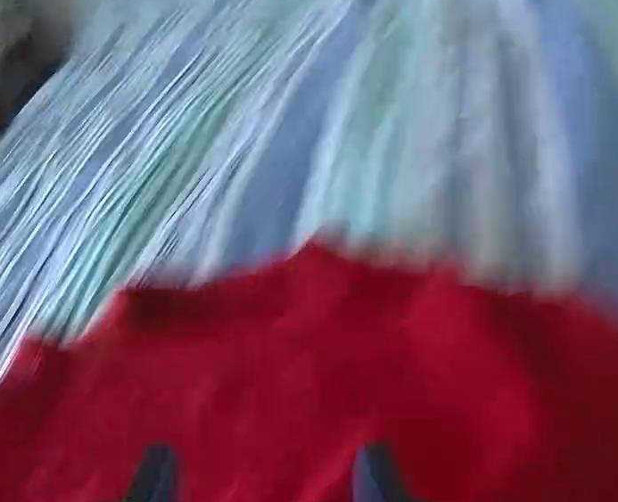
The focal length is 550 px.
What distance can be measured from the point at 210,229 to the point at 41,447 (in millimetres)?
164

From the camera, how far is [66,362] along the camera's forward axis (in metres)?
0.298

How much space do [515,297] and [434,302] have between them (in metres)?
0.031

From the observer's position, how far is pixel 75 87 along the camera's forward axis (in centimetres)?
108.4

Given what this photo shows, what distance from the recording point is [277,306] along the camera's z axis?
25.2 centimetres

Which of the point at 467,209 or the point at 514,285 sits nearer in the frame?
the point at 514,285

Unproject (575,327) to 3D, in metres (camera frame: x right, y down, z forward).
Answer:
(0.090, 0.023, 0.170)

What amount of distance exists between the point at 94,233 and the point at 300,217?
22.0 cm

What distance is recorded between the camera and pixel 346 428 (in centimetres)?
18.7

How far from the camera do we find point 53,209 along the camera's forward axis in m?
0.553

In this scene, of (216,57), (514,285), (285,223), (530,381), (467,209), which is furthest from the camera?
(216,57)

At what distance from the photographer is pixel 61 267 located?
425 millimetres

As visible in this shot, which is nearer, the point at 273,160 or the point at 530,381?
the point at 530,381

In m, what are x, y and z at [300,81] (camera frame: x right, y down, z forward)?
(-0.005, -0.140, 0.442)

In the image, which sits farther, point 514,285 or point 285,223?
point 285,223

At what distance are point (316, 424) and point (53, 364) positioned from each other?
189 mm

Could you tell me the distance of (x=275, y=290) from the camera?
10.25 inches

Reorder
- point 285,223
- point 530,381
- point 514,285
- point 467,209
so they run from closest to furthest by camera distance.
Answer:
point 530,381
point 514,285
point 467,209
point 285,223

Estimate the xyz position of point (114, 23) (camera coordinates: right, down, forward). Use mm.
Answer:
(-489, -606, 1296)

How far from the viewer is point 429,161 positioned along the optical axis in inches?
10.87

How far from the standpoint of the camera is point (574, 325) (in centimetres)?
17.1

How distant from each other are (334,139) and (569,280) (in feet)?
0.625

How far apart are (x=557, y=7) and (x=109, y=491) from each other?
40.6cm
